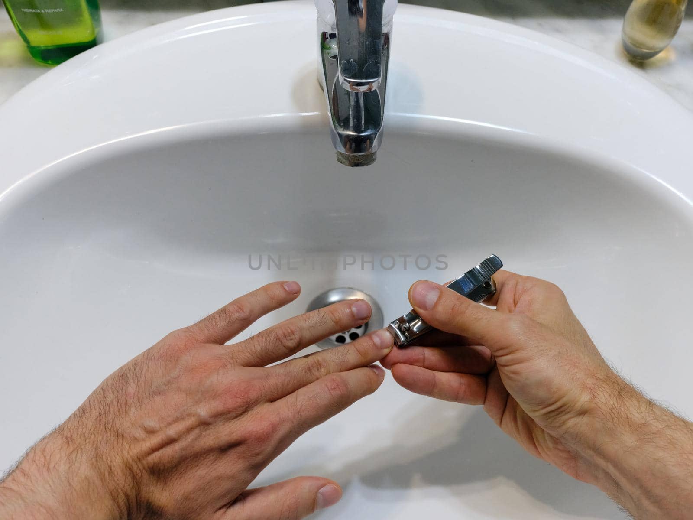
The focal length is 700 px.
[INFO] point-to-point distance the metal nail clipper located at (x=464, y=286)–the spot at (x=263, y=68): 20.2 cm
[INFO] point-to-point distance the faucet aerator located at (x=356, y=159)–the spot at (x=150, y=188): 16.0 cm
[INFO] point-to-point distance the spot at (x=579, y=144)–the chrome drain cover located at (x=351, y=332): 20.5 cm
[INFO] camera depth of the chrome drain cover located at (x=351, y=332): 51.5 cm
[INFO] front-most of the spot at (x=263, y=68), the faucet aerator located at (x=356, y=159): the faucet aerator located at (x=356, y=159)
